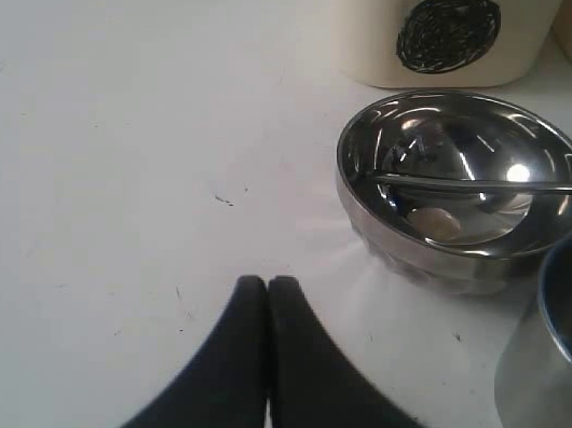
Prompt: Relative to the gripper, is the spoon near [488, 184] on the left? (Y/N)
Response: N

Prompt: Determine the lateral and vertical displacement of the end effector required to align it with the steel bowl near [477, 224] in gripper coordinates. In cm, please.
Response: The in-plane displacement from the gripper axis to the steel bowl near [477, 224] amounts to 10.4 cm to the right and 4.2 cm down.

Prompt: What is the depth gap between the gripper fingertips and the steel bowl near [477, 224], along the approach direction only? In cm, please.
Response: The steel bowl near [477, 224]: 13.3 cm.

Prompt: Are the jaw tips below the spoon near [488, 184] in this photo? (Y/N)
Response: Y.

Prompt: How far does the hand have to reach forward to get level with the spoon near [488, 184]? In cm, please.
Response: Estimated 13.7 cm.

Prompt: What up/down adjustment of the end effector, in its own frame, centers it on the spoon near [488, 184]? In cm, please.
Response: The up/down offset of the spoon near [488, 184] from the tool axis, in the gripper frame, is 2.3 cm down.

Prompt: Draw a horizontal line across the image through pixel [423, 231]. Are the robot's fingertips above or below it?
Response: In the image, the robot's fingertips are below pixel [423, 231].

